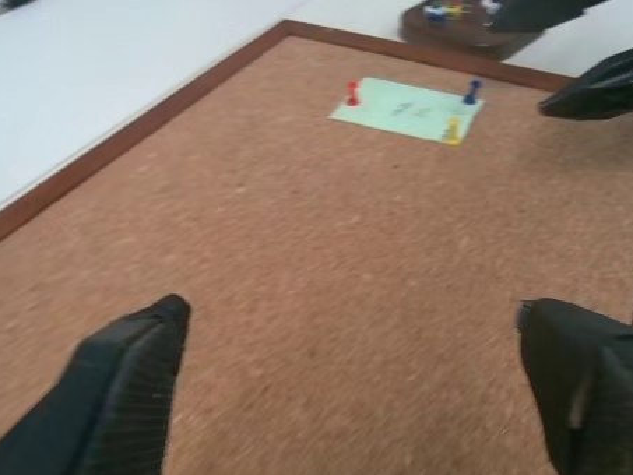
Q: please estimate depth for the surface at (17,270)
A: Close to 24 centimetres.
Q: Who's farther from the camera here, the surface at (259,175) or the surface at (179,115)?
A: The more distant is the surface at (179,115).
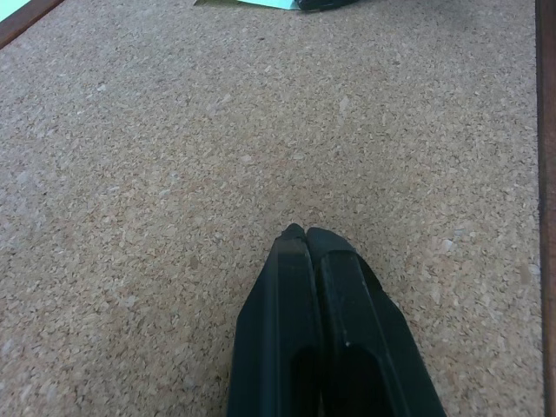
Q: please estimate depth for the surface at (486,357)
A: Close to 8 centimetres.
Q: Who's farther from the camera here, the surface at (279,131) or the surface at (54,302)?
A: The more distant is the surface at (279,131).
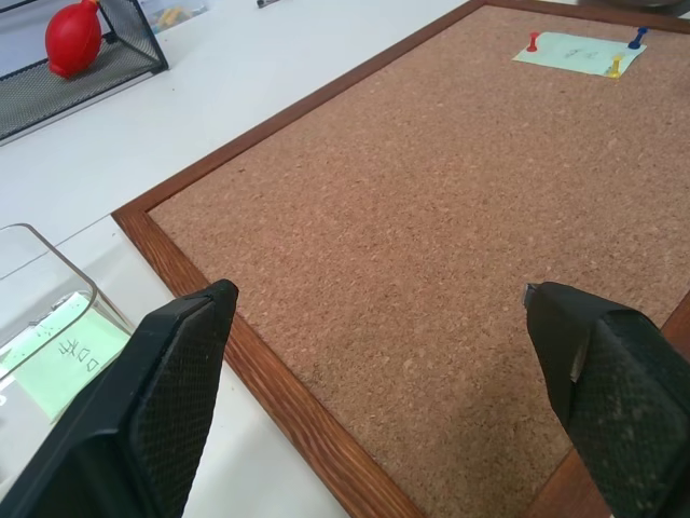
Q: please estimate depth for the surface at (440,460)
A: Close to 14 centimetres.
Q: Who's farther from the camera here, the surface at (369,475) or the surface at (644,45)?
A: The more distant is the surface at (644,45).
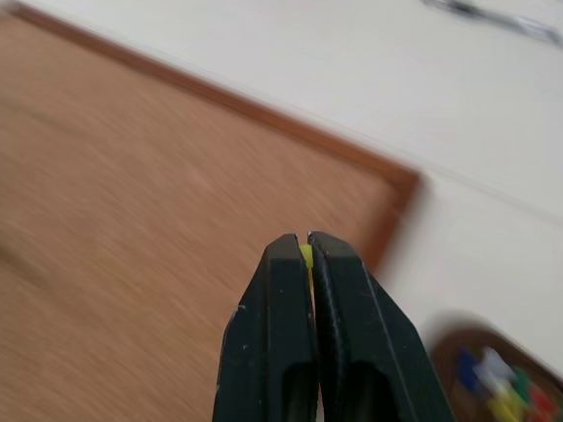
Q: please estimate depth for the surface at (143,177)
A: Close to 21 centimetres.
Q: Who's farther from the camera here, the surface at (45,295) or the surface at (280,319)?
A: The more distant is the surface at (45,295).
